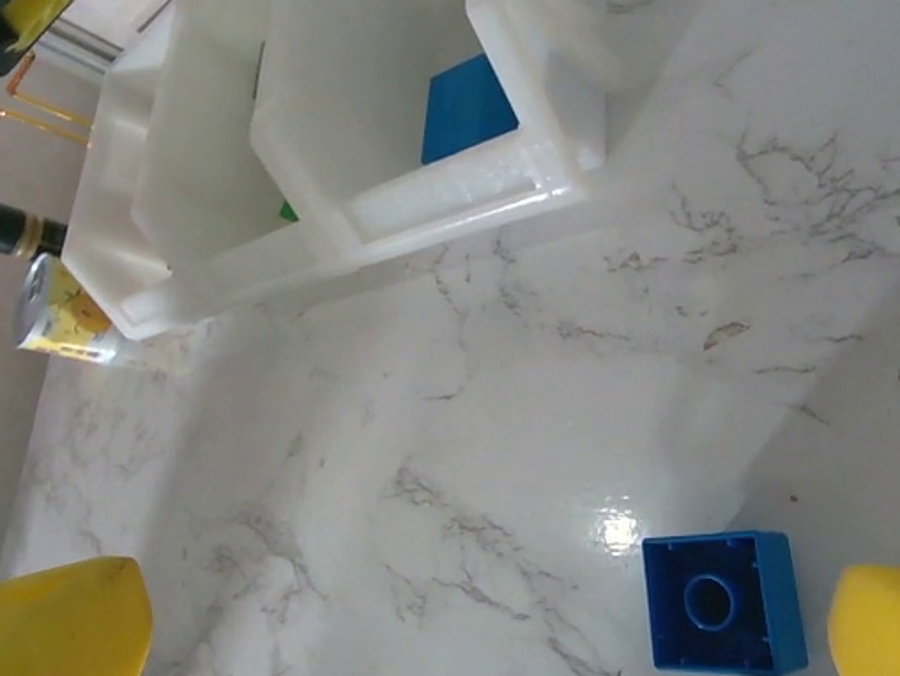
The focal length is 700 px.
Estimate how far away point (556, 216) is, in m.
0.264
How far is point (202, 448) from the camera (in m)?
0.414
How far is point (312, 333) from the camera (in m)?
0.362
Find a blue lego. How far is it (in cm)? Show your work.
Location: (724, 607)
Edges: (649, 612), (799, 600)
Apparent size = √((799 - 649)² + (612 - 600)²) = 150 px
Physical size ≈ 3.6 cm
Depth = focal length · physical size / apparent size = 700 · 3.6 / 150 = 16.8 cm
